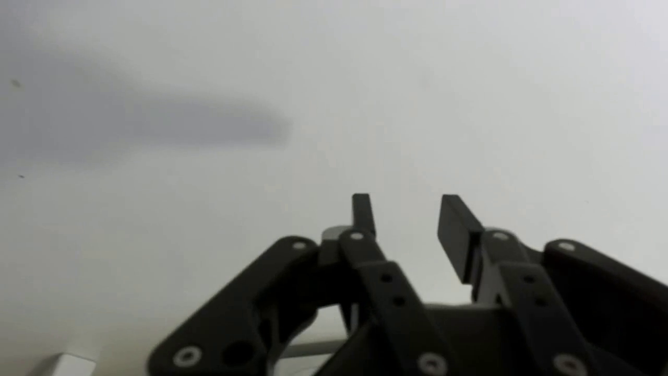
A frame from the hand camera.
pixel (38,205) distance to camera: 30.2 cm
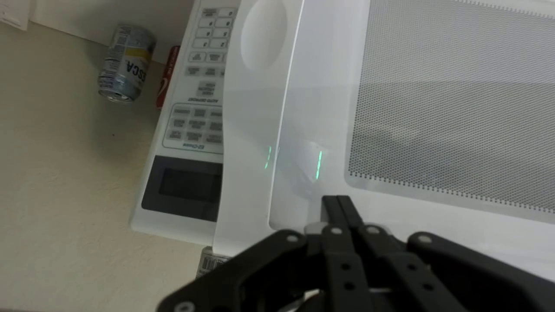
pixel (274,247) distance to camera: 10.6 cm
